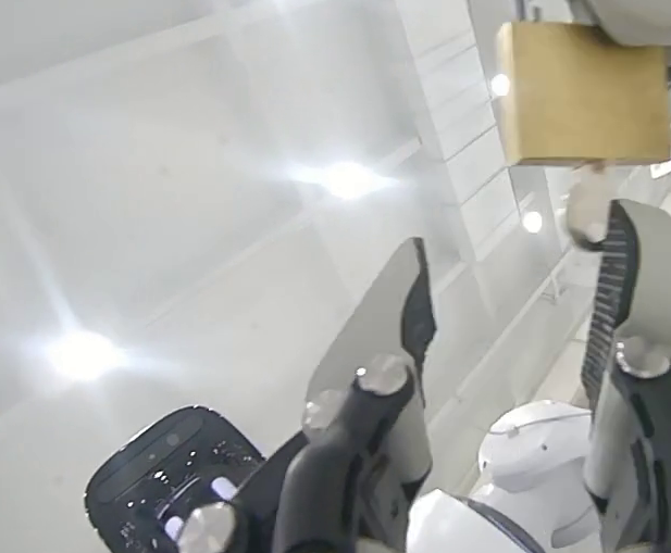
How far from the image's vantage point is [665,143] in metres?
0.109

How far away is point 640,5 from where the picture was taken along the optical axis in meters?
0.097

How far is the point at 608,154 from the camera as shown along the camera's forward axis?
112 millimetres

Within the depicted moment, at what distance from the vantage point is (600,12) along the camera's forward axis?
102 millimetres
